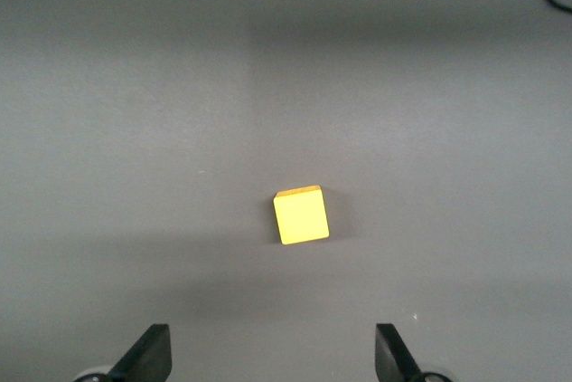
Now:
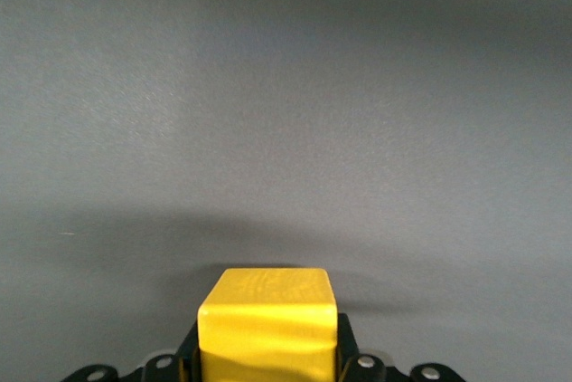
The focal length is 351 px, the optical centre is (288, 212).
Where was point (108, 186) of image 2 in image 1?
[216, 146]
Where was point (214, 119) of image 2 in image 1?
[261, 104]
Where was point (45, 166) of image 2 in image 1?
[184, 141]
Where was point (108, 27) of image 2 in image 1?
[204, 68]
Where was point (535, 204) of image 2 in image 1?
[431, 121]
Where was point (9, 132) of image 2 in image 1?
[166, 127]
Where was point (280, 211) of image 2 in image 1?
[300, 145]
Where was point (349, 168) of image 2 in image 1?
[331, 118]
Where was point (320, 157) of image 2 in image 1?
[316, 115]
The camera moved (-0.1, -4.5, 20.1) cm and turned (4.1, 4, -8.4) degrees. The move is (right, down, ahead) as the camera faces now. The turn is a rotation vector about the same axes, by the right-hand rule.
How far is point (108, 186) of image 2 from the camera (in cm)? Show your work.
Same point in image 1: (216, 146)
Lens distortion: small
With the camera's turn undone = (216, 146) rotated by (-4.1, -4, 8.4) degrees = (200, 159)
Shift in x = 200 - 108 = 92 px
Pixels from centre = 200 - 288 = -88 px
Depth = (focal length · move right - pixels from centre · move ahead) / shift = (351 · (-0.1) - (-88) · 20.1) / 92 = (-35.1 - (-1768.8)) / 92 = 1733.7 / 92 = 18.8 cm
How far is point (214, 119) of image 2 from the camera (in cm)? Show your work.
Same point in image 1: (261, 104)
Lens distortion: small
With the camera's turn undone = (261, 104) rotated by (-4.1, -4, 8.4) degrees = (251, 126)
Shift in x = 251 - 214 = 37 px
Pixels from centre = 251 - 288 = -37 px
Depth = (focal length · move right - pixels from centre · move ahead) / shift = (351 · (-0.1) - (-37) · 20.1) / 37 = (-35.1 - (-743.7)) / 37 = 708.6 / 37 = 19.2 cm
